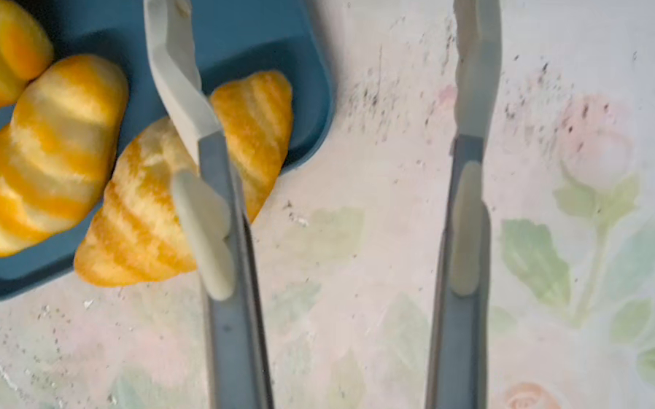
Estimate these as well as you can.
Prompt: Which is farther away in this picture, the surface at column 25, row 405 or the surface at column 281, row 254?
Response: surface at column 25, row 405

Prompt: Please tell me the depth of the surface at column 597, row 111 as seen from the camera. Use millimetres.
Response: 239

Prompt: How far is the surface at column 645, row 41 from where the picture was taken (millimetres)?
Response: 230

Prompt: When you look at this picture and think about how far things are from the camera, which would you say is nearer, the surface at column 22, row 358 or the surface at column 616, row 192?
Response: surface at column 616, row 192

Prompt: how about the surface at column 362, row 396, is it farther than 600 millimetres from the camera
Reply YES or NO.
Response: NO

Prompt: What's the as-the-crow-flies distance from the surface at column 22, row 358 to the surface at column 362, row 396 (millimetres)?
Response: 231

